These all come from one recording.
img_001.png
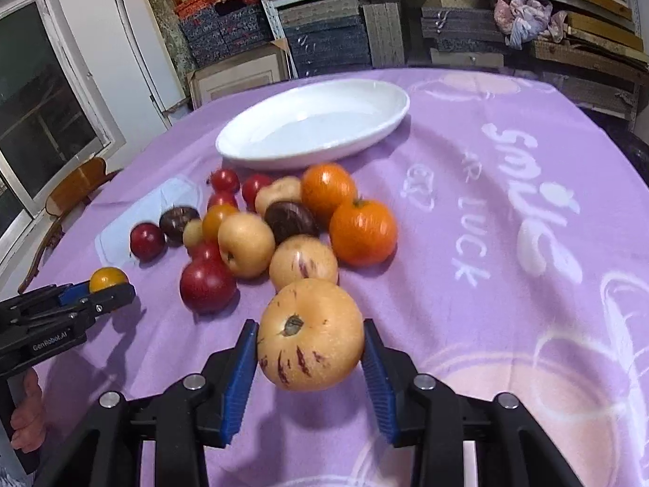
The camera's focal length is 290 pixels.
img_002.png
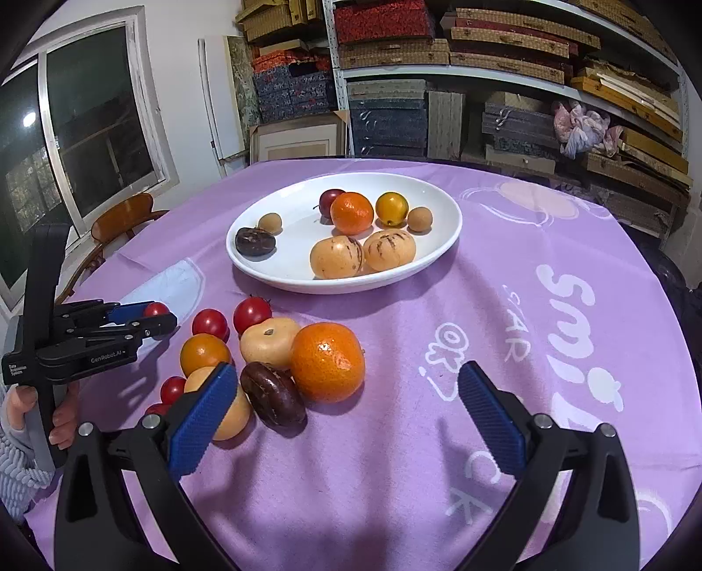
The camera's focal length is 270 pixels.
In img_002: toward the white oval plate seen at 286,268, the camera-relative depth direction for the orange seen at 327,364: farther
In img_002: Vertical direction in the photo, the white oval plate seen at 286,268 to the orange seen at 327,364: down.
